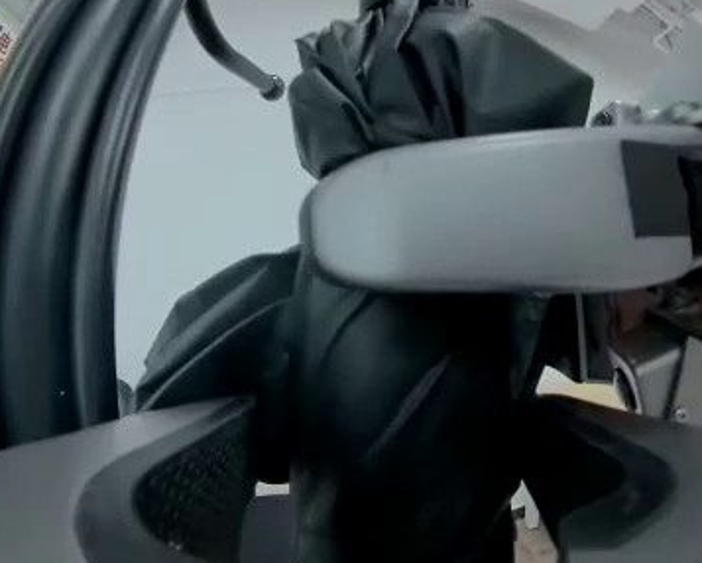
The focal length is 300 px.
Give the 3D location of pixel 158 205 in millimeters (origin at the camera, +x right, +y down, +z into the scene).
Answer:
(-795, -293, 1102)

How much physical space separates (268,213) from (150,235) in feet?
1.63

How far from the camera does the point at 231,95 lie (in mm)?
1140

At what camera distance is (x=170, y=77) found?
111.9 centimetres

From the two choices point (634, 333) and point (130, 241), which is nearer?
point (634, 333)

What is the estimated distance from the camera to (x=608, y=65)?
133.2cm

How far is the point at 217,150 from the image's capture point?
1131mm

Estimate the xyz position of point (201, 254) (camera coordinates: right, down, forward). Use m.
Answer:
(-0.583, -0.096, 1.110)

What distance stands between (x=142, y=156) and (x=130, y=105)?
1.40 metres

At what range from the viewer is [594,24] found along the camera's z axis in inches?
42.92

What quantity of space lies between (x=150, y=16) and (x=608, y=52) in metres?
2.84

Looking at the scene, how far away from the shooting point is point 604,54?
1332 millimetres

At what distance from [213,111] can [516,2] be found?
1.97 meters

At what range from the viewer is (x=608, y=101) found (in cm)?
131.2

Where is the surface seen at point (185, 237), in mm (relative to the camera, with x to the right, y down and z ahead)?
(-656, -165, 1108)

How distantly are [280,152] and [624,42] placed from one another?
2896 mm

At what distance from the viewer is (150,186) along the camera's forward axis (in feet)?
3.61

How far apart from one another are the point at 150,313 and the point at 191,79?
104.4 cm

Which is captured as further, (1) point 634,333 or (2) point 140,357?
(2) point 140,357

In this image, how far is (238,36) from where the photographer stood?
3.737ft
